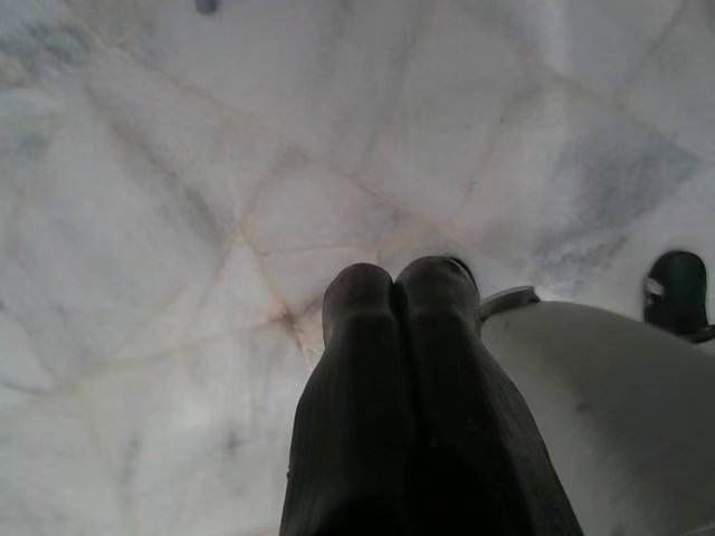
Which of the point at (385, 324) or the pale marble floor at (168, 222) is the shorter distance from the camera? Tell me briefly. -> I'd say the point at (385, 324).
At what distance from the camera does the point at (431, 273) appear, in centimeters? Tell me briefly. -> Close to 8.6 centimetres.
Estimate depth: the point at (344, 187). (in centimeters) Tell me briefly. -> Around 58.8 centimetres.
